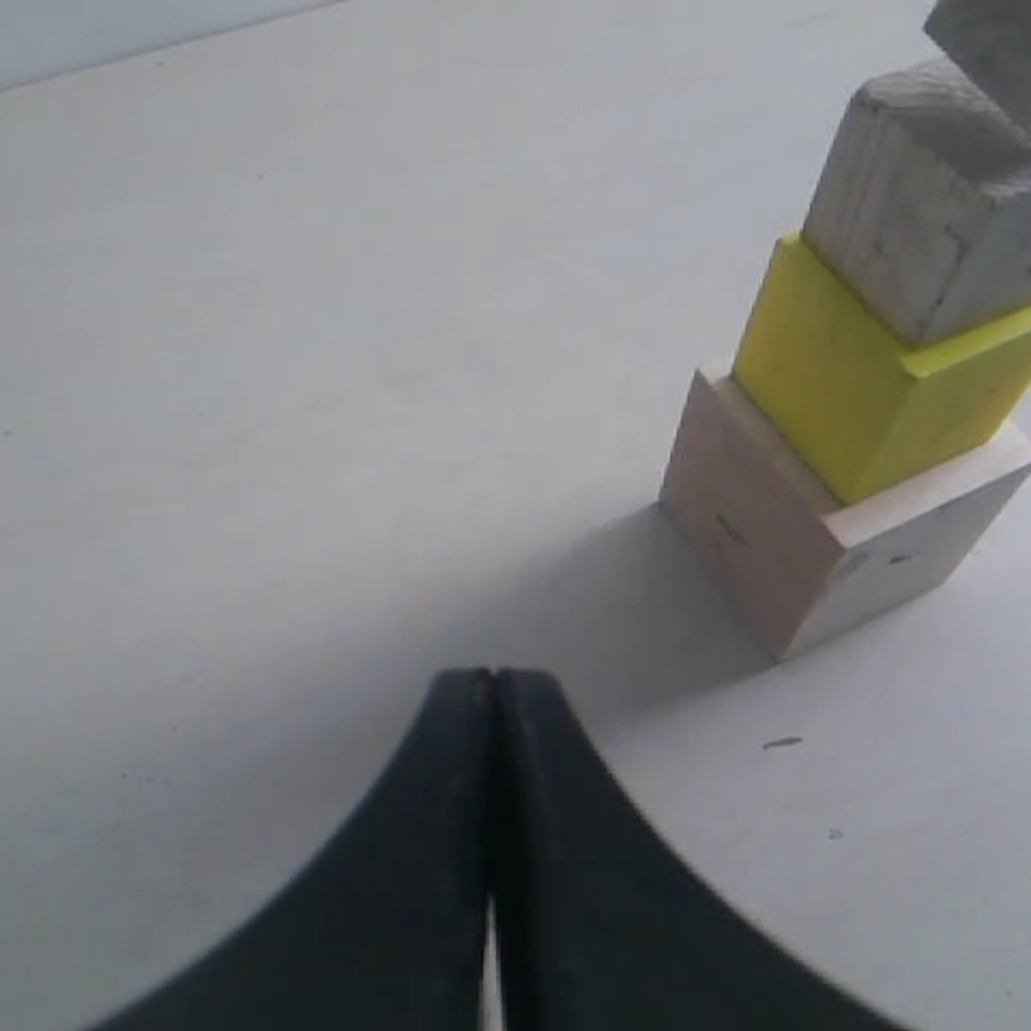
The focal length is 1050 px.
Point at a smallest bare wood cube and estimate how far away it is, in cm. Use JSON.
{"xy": [812, 568], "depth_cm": 33.3}
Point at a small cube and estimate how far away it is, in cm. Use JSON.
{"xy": [952, 220], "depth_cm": 25.1}
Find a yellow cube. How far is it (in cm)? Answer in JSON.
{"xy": [875, 409], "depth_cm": 29.2}
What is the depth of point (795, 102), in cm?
57.4
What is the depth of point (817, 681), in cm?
37.6
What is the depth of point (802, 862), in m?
0.340
